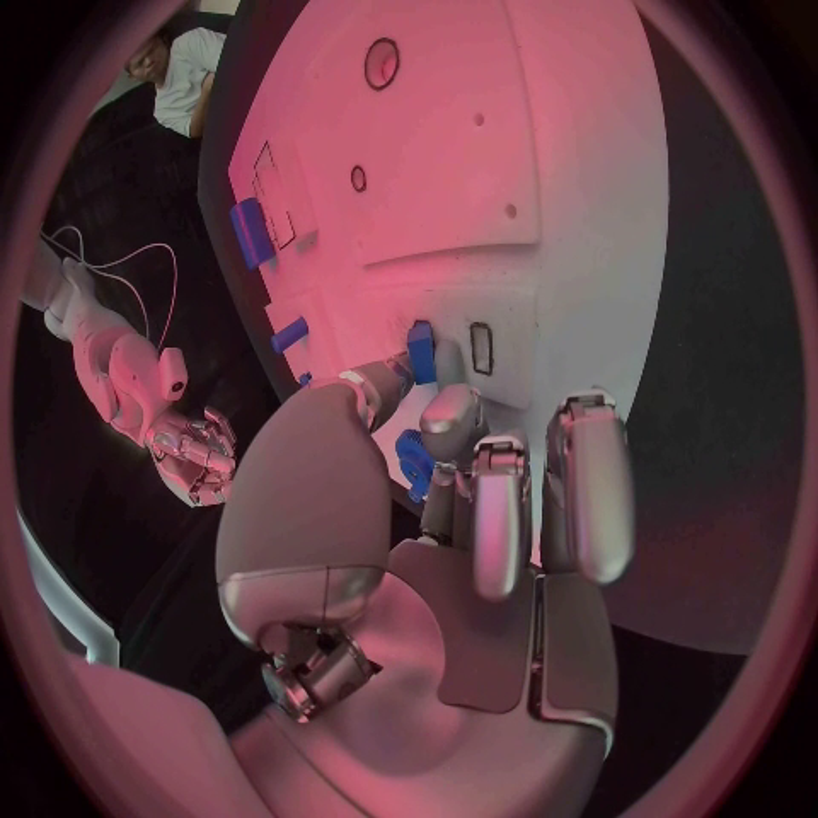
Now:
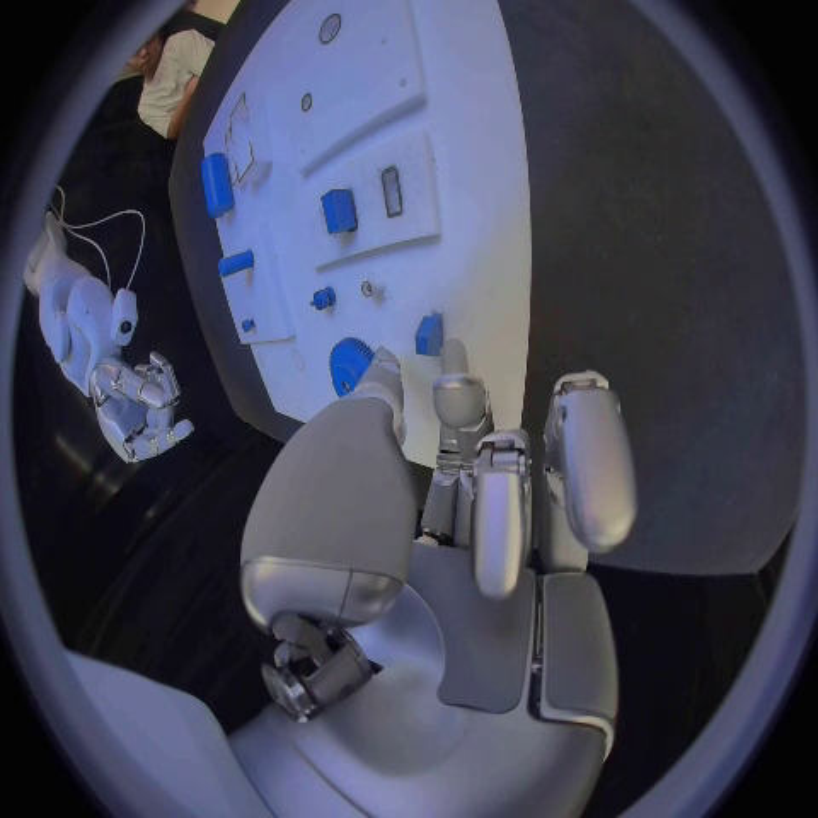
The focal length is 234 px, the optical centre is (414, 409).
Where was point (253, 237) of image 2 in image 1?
[304, 304]
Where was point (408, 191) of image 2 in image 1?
[501, 356]
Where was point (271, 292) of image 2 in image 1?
[331, 364]
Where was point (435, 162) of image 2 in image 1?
[538, 332]
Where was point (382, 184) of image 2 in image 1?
[470, 335]
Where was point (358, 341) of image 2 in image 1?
[428, 442]
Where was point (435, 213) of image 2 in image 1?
[528, 388]
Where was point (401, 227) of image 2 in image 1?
[488, 386]
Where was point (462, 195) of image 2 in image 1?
[562, 378]
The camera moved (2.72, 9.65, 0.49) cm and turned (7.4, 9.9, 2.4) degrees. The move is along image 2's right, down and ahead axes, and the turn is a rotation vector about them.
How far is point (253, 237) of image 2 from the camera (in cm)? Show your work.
Same point in image 1: (304, 304)
Lens distortion: too large to triangulate
Depth ≈ 18.8 cm
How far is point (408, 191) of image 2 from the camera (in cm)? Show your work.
Same point in image 1: (501, 356)
Lens distortion: too large to triangulate
Depth ≈ 11.7 cm
